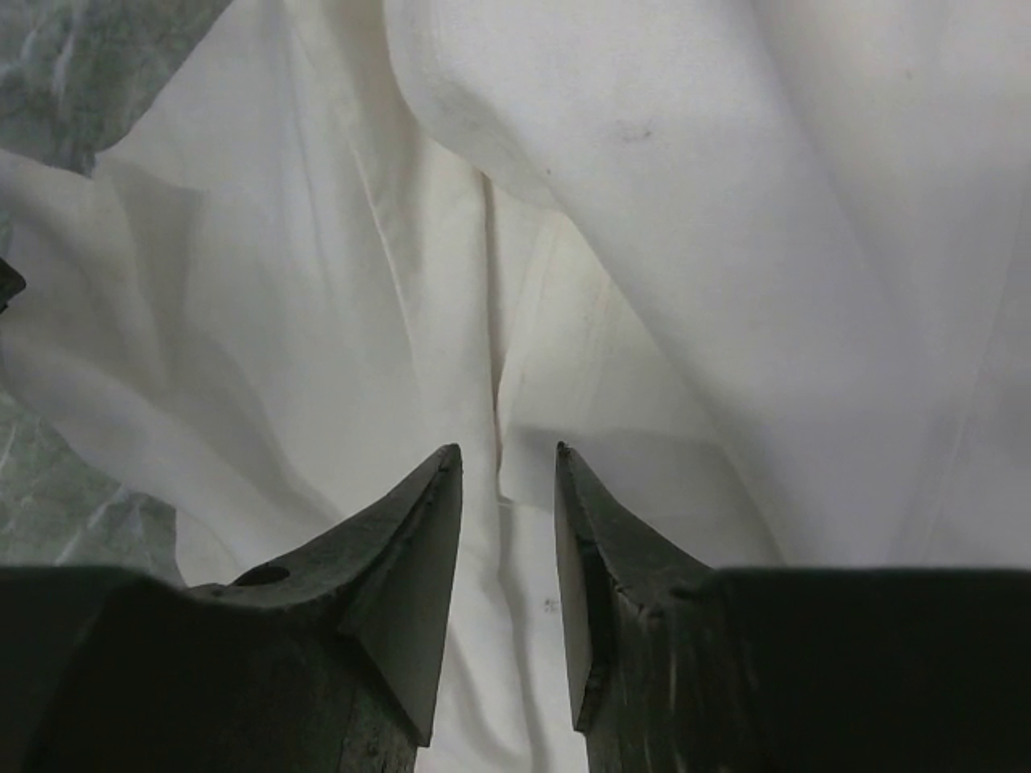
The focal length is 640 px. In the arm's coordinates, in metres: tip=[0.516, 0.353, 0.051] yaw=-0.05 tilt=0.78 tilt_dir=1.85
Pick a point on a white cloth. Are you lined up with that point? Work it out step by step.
White cloth: pixel (743, 281)
Where the gripper would land if lowered vertically: (534, 441)
Error right in the image: about 0.052 m
Error up in the image: about 0.042 m
Image right, in the arm's axes = (cos(yaw), sin(yaw)) = (cos(-0.05), sin(-0.05)) = (0.999, -0.050)
Image up, in the arm's axes = (-sin(yaw), cos(yaw)) = (0.050, 0.999)
Move = error right * image right + error up * image up = 0.052 * (0.999, -0.050) + 0.042 * (0.050, 0.999) = (0.054, 0.039) m
Target = tip + move = (0.516, 0.353) + (0.054, 0.039) = (0.570, 0.392) m
Length of the move = sqrt(0.054^2 + 0.039^2) = 0.067 m
Lined up (within 0.02 m)? 0.067 >= 0.02, so no
